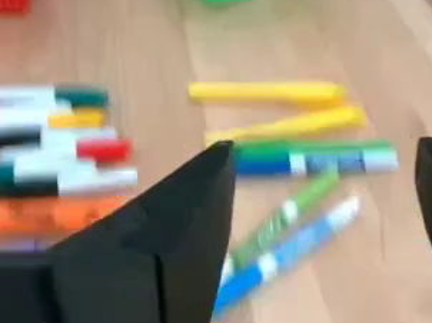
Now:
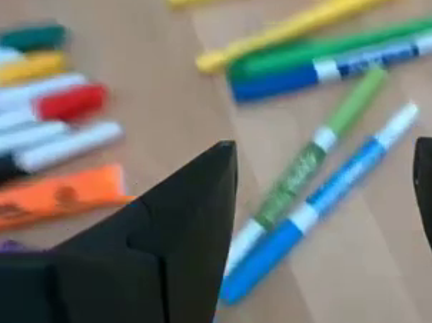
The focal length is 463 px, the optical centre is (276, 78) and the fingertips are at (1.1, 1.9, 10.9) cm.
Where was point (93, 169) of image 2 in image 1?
[115, 199]
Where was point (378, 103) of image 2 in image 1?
[331, 194]
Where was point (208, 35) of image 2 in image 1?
[215, 123]
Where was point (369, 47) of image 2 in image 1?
[330, 152]
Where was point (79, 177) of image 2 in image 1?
[101, 204]
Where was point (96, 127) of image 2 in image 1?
[119, 172]
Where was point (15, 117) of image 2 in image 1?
[57, 151]
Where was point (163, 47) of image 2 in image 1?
[179, 125]
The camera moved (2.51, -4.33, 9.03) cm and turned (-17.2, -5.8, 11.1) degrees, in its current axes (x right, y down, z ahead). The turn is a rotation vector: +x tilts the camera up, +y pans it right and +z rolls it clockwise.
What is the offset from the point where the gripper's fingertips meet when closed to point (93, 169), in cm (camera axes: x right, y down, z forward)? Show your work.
In image 1: (115, 199)
Lens distortion: small
Corrected for the turn = (115, 199) rotated by (17.2, 5.8, -11.1) degrees = (182, 79)
Disparity in y = 79 - 169 = -90 px
Pixels from centre = 79 - 78 = 1 px
Depth = (focal length * move down - pixels from centre * move ahead) / disparity = (463 * (-4.33) - 1 * 9.03) / (-90) = (-2004.79 - 9.03) / (-90) = -2013.82 / (-90) = 22.4 cm
Right of the camera = (x - centre x) * depth / focal length = (93 - 276) * 22.4 / 463 = -8.9 cm
Down from the camera = (y - centre y) * depth / focal length = (169 - 78) * 22.4 / 463 = 4.4 cm
Offset = (right, down, depth) - fingertips = (-8.9, 4.4, 22.4) - (1.1, 1.9, 10.9) = (-10.0, 2.5, 11.5) cm
Is that point where the fingertips would close? no
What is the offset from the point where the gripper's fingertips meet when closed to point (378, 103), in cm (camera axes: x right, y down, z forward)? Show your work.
In image 1: (331, 194)
Lens distortion: small
Corrected for the turn = (331, 194) rotated by (17.2, 5.8, -11.1) degrees = (385, 37)
Disparity in y = 37 - 103 = -66 px
Pixels from centre = 37 - 78 = -41 px
Depth = (focal length * move down - pixels from centre * move ahead) / disparity = (463 * (-4.33) - (-41) * 9.03) / (-66) = (-2004.79 - (-370.23)) / (-66) = -1634.56 / (-66) = 24.8 cm
Right of the camera = (x - centre x) * depth / focal length = (378 - 276) * 24.8 / 463 = 5.5 cm
Down from the camera = (y - centre y) * depth / focal length = (103 - 78) * 24.8 / 463 = 1.3 cm
Offset = (right, down, depth) - fingertips = (5.5, 1.3, 24.8) - (1.1, 1.9, 10.9) = (4.4, -0.6, 13.9) cm
Is that point where the fingertips would close? no
